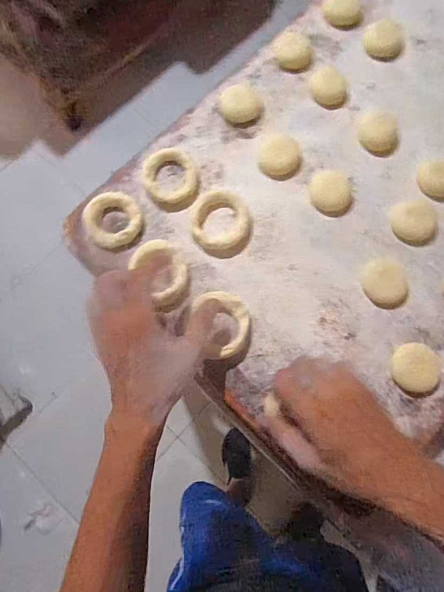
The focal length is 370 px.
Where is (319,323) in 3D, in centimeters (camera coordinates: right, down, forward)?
(10.0, 2.8, 37.7)

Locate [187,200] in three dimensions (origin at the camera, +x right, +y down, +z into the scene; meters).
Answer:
(-0.037, -0.105, 0.404)

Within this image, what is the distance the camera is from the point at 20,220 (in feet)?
4.741

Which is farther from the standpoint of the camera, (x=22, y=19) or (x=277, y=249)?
(x=22, y=19)

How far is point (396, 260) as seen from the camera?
0.387 meters

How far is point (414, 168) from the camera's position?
0.406m

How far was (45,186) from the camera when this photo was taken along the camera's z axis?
1.488m

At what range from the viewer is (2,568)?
3.832 feet

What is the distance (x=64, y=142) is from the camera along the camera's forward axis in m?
1.467

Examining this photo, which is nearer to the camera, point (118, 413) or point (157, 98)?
point (118, 413)

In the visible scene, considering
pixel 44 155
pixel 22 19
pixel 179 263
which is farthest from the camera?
pixel 44 155

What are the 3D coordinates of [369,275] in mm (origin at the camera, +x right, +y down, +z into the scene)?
(155, -21, 385)

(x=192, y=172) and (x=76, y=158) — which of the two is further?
(x=76, y=158)

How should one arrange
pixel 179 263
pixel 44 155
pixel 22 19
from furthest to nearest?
pixel 44 155 → pixel 22 19 → pixel 179 263

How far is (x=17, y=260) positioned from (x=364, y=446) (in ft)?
4.923

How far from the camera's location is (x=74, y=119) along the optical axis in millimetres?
1448

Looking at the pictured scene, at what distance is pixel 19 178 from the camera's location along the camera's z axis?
1.427 meters

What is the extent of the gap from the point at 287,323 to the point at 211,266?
0.099 meters

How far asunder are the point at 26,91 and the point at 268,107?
69.70 inches

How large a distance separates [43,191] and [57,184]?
0.204ft

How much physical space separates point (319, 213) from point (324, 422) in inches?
8.68

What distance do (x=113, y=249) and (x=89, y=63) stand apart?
4.359ft

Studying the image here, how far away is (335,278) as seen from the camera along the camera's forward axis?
0.387 meters
